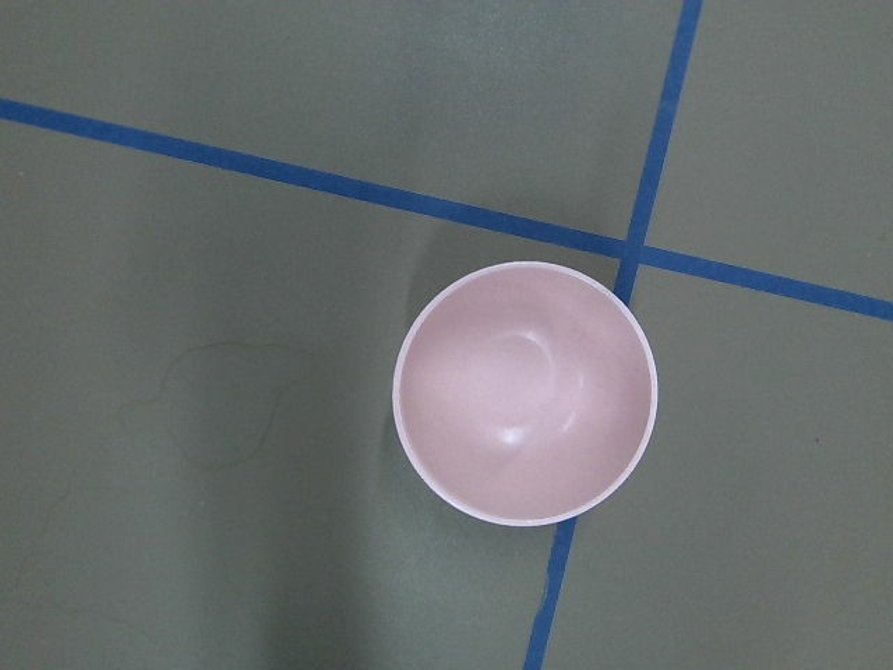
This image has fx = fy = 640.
From this vantage point, how far off is the bowl, in centimetres? -> approximately 34.9 centimeters
What does the bowl measure across, in centimetres? -> approximately 12.5 centimeters
